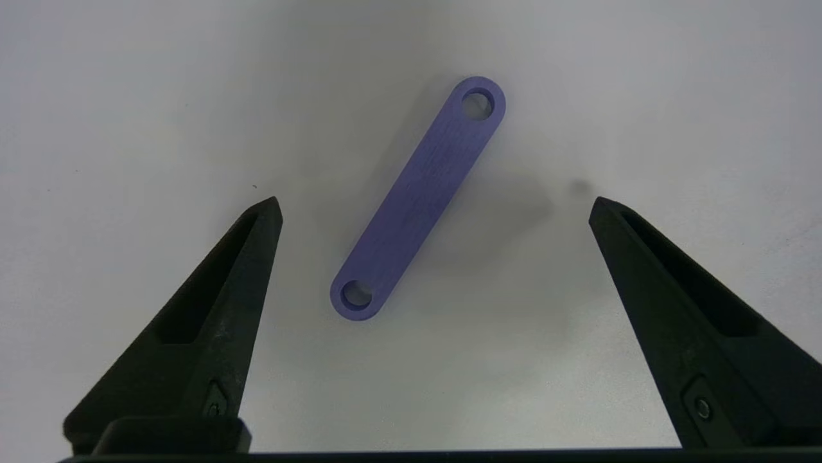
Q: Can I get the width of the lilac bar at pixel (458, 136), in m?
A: Probably around 0.018 meters.
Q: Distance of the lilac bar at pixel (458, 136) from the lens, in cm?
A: Estimated at 13.0 centimeters.
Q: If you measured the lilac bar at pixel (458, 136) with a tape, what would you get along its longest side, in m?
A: About 0.088 meters, I think.
